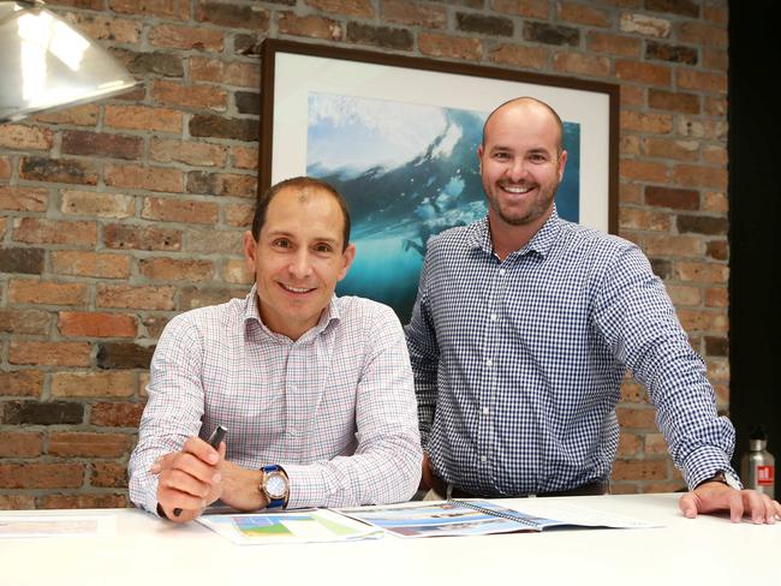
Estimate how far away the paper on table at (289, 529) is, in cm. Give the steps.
Edges: (210, 530), (367, 524)
True size: about 22.5 cm
Size in pixels = sqrt((367 - 210)^2 + (530 - 524)^2) = 157 px
Focal length: about 940 px
Distance from the camera = focal length * true size / size in pixels = 940 * 22.5 / 157 = 134.7 cm
